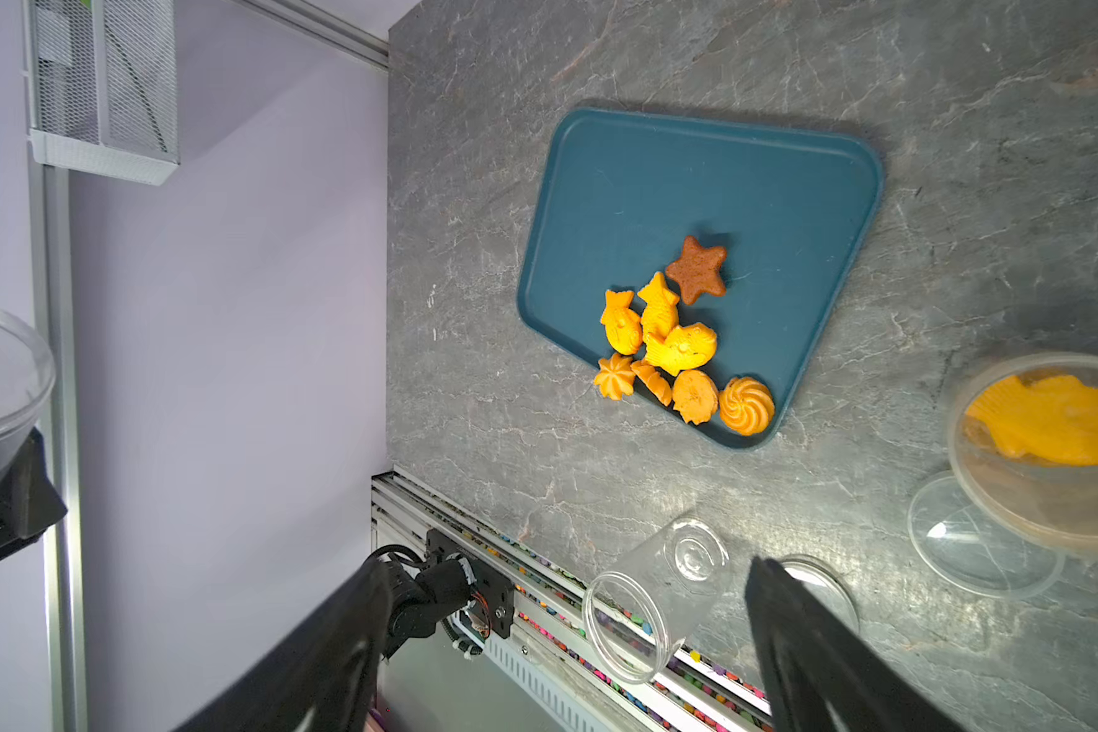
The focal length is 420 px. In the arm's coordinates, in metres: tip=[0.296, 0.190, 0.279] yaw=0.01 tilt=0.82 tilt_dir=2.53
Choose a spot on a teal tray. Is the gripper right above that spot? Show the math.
Teal tray: pixel (709, 181)
Going straight down, the gripper lands at: (819, 422)
Offset right in the picture ≈ -0.080 m
Offset up in the picture ≈ 0.175 m
Picture right, in the arm's axes = (cos(yaw), sin(yaw)) = (cos(0.01), sin(0.01)) = (1.000, 0.010)
Picture up, in the arm's axes = (-sin(yaw), cos(yaw)) = (-0.010, 1.000)
Move = offset right × picture right + offset up × picture up = -0.080 × (1.000, 0.010) + 0.175 × (-0.010, 1.000) = (-0.082, 0.174) m
Goal = tip + move = (0.296, 0.190) + (-0.082, 0.174) = (0.214, 0.364) m
Distance to move = √((-0.082)² + 0.174²) = 0.192 m
Lined up (within 0.02 m)? 0.192 ≥ 0.02, so no
